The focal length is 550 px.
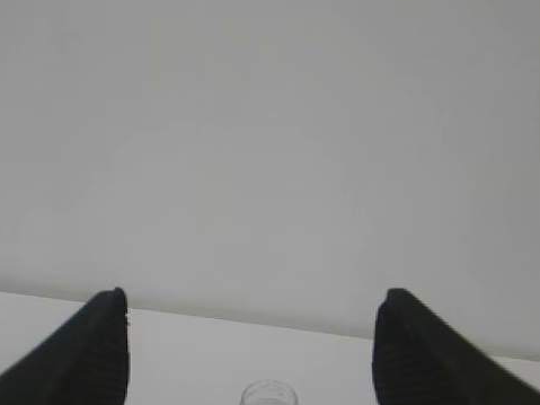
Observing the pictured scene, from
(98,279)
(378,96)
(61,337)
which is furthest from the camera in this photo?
(98,279)

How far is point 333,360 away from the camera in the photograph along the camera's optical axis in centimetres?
56.9

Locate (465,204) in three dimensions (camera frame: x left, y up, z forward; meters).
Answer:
(-0.186, -0.002, 0.537)

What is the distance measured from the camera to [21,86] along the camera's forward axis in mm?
565

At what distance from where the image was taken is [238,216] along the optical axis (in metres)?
0.59

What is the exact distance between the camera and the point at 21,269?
2.215 feet

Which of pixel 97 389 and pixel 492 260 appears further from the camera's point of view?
pixel 492 260

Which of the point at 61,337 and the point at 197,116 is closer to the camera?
the point at 61,337

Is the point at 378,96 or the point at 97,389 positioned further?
the point at 378,96

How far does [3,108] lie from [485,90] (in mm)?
478

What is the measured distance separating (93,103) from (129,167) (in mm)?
75

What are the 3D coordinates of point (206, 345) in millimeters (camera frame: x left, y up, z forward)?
(67, -152, 587)

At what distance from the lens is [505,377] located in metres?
0.09

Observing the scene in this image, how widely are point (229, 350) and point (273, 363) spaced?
5.1 cm

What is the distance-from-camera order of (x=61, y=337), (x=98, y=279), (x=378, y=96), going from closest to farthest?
1. (x=61, y=337)
2. (x=378, y=96)
3. (x=98, y=279)

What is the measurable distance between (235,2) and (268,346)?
345mm

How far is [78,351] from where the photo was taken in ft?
0.29

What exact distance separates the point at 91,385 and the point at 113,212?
0.54 metres

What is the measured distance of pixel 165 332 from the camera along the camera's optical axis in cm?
60.9

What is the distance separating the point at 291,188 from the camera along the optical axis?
56.2cm

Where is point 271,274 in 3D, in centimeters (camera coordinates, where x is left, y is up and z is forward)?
(-0.1, -8.0, 61.3)

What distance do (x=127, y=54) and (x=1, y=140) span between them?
0.19 metres

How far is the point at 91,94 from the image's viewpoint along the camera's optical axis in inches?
21.87
